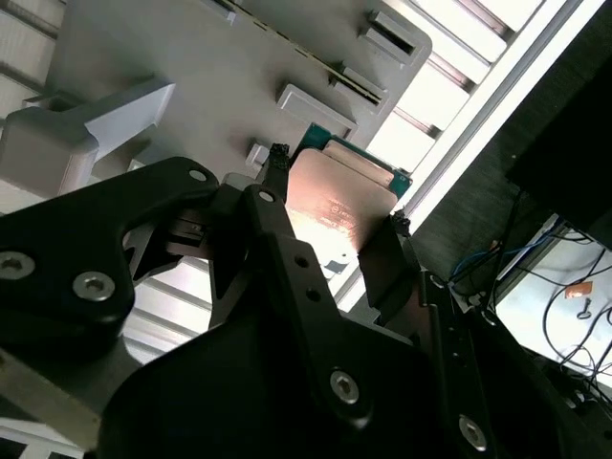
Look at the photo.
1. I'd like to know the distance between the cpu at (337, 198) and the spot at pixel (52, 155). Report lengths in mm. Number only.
108
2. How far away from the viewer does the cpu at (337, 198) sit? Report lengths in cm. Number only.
14.5
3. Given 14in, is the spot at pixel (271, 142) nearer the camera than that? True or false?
true
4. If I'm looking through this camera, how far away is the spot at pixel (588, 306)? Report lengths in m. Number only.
1.312
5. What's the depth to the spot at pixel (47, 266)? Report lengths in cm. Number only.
6.3
